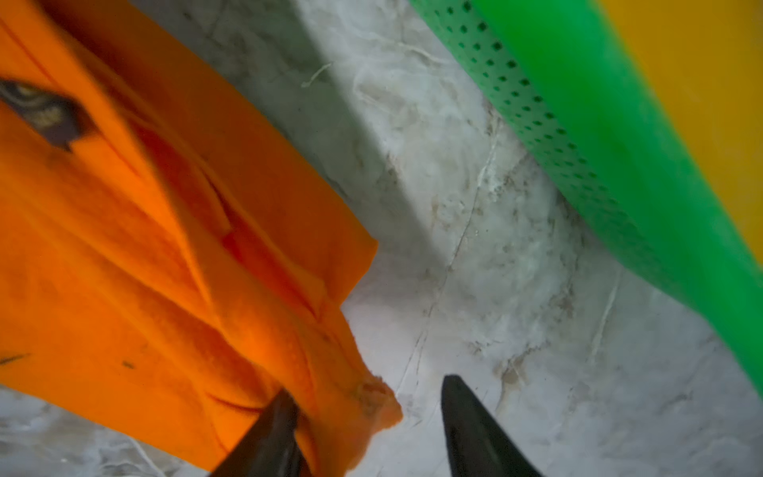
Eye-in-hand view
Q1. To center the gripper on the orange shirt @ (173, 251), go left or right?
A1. Left

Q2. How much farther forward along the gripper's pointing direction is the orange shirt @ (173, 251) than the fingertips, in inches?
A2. 0.5in

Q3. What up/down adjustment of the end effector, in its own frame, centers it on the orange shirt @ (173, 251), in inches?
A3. Up by 1.8in

